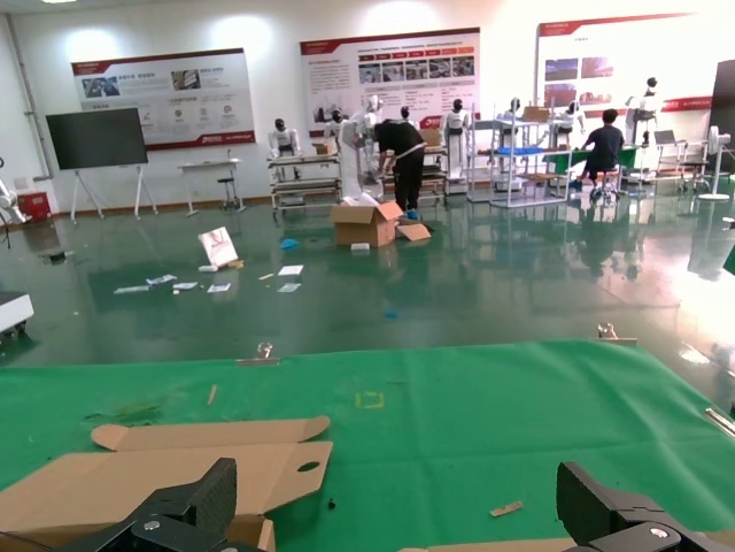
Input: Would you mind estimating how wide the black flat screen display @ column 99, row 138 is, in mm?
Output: 614
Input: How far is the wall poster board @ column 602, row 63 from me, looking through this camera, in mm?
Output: 5609
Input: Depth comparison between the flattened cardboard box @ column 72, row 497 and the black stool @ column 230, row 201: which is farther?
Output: black stool
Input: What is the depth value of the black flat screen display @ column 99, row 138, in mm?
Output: 5294
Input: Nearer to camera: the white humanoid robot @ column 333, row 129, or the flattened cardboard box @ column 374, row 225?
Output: flattened cardboard box
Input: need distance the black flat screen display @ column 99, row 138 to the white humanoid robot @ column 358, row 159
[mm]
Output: 3144
